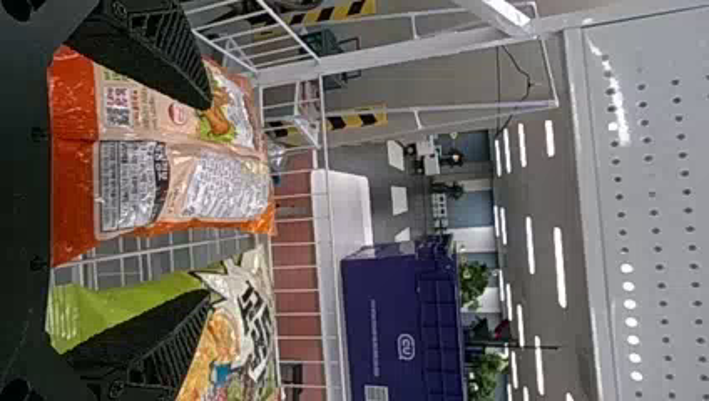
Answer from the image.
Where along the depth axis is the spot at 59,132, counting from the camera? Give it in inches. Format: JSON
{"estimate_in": 7.5}
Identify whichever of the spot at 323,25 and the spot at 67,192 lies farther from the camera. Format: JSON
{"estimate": "spot at 323,25"}
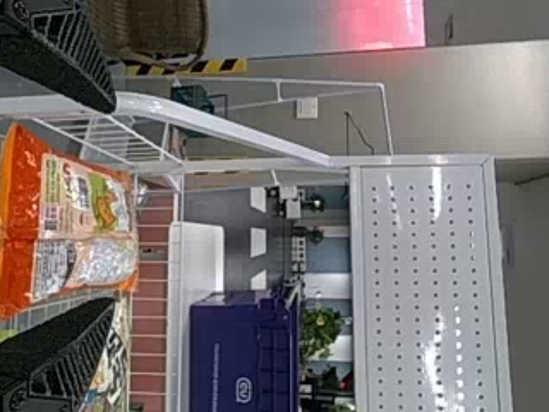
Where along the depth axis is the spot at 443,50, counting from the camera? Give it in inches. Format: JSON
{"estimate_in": 83.8}
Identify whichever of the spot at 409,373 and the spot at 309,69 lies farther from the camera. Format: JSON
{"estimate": "spot at 309,69"}
